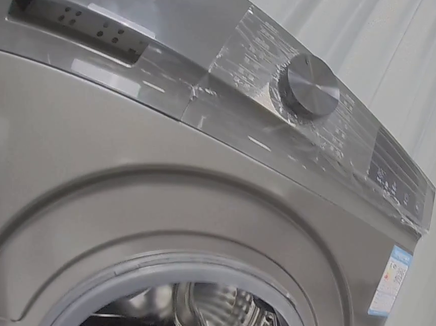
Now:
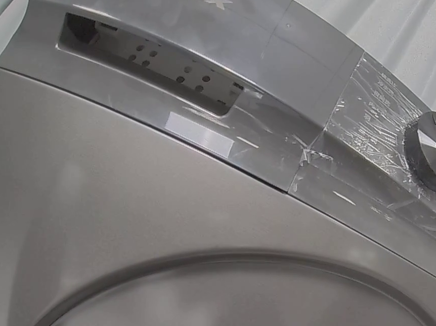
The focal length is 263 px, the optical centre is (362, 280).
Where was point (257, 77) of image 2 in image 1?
[158, 33]
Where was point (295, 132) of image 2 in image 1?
[187, 76]
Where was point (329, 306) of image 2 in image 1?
[218, 211]
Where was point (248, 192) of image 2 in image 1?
[150, 122]
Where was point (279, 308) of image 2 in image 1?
[177, 213]
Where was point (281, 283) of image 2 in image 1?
[178, 193]
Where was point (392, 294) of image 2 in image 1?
[271, 203]
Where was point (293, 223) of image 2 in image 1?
[185, 144]
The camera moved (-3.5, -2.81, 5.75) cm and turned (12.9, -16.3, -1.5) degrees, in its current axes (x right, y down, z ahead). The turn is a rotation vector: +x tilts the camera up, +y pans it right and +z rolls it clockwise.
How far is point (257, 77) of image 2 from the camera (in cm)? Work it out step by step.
In image 1: (158, 33)
Lens distortion: too large to triangulate
Depth ≈ 10.8 cm
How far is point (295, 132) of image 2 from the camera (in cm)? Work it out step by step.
In image 1: (187, 76)
Lens distortion: too large to triangulate
Depth ≈ 12.9 cm
